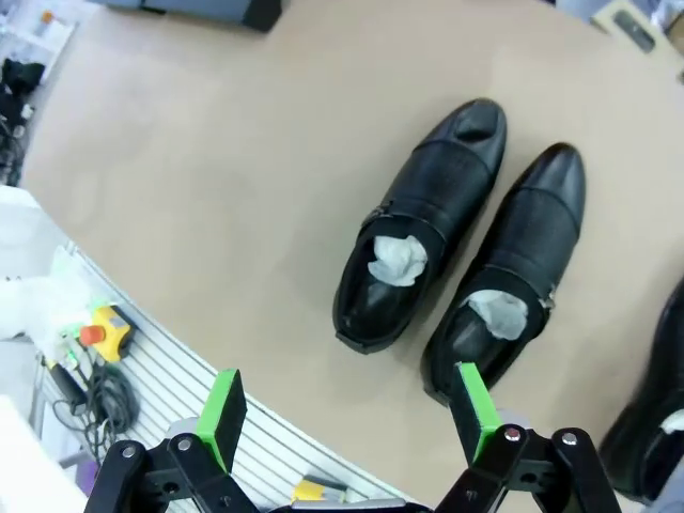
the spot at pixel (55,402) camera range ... 27.5 inches
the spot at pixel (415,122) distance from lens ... 15.4 inches
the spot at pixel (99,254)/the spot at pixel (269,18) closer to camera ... the spot at pixel (269,18)
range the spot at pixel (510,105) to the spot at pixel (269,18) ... 12.4 inches
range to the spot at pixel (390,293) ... 12.3 inches
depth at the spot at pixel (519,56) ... 14.2 inches
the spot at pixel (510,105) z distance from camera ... 14.3 inches
